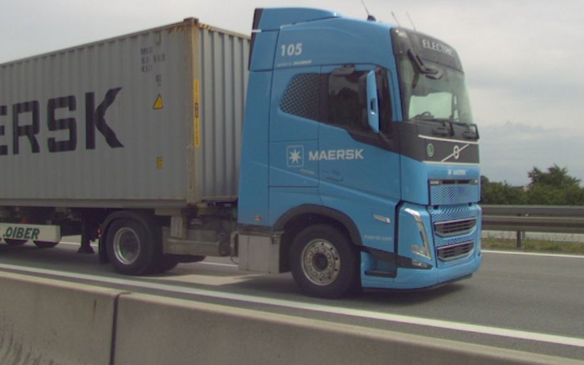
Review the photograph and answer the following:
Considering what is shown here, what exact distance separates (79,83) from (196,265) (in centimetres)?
406

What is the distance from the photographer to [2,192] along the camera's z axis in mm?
12981

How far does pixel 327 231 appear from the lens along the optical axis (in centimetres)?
977

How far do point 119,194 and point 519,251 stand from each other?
8.71 metres

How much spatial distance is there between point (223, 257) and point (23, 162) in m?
5.36

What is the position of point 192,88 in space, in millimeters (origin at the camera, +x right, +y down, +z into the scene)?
(-1543, -1401, 10143)

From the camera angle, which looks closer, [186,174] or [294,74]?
[294,74]

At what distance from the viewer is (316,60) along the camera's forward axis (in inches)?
394

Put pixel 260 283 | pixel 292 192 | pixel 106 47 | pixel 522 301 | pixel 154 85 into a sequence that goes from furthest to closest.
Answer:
pixel 154 85, pixel 106 47, pixel 260 283, pixel 292 192, pixel 522 301

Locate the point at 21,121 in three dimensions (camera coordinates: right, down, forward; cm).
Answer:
(-539, -119, 1270)

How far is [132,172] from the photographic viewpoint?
11519 mm

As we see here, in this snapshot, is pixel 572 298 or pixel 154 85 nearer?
pixel 572 298

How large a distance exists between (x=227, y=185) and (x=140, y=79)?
3243 mm

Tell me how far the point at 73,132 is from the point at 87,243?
1996 millimetres

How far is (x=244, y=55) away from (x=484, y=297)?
4.54 meters

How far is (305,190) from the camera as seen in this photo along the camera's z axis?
9.34 m

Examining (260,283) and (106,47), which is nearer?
(260,283)

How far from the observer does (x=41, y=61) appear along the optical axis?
40.0 feet

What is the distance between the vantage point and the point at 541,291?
9.59 m

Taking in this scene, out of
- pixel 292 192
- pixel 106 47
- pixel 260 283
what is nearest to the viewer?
pixel 292 192

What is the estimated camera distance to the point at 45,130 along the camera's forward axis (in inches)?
481

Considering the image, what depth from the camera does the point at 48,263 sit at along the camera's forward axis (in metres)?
12.0

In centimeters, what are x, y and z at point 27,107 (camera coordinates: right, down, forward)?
(-518, -143, 1250)
